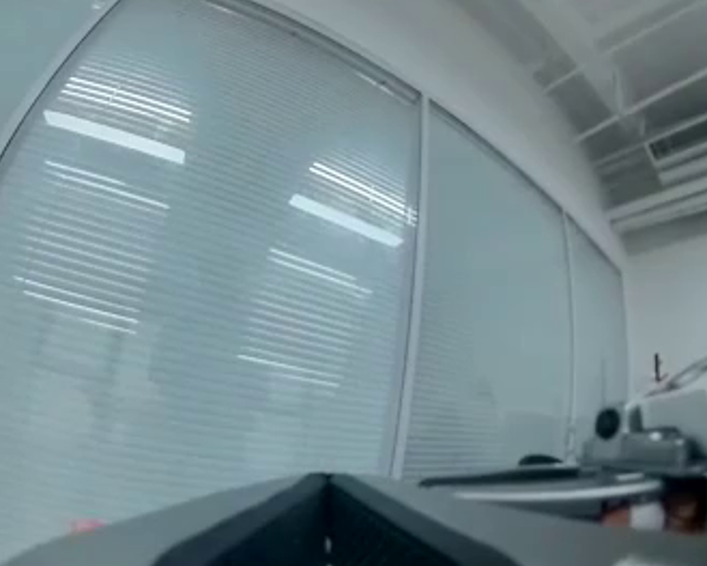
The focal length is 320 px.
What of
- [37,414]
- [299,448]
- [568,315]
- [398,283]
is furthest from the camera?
[568,315]

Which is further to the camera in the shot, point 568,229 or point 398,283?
point 568,229

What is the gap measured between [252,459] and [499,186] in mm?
1413

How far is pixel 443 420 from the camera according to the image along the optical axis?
916mm

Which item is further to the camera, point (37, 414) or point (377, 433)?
point (377, 433)

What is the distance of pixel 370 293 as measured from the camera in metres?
0.883

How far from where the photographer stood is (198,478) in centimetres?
55.3

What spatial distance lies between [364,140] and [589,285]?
1619mm

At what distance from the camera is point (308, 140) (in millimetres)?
898

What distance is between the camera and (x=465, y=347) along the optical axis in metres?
1.029

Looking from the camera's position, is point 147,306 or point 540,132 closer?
point 147,306

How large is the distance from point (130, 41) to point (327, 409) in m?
1.137

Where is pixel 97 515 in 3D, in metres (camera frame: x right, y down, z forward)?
(-0.500, 0.459, 0.426)

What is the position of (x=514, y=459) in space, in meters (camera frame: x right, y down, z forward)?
(0.625, 0.649, 1.070)

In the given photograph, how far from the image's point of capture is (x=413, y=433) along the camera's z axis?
84.6 centimetres

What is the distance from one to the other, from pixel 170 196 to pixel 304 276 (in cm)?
36.9

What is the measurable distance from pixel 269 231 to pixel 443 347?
2.023 feet

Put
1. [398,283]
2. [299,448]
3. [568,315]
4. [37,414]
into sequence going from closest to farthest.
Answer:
1. [37,414]
2. [299,448]
3. [398,283]
4. [568,315]

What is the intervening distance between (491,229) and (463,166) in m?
0.271

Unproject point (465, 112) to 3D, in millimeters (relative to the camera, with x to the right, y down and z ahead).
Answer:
(513, -769, 1378)

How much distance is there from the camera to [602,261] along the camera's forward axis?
6.507 feet

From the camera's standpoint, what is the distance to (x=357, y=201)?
3.071ft

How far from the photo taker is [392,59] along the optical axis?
47.39 inches
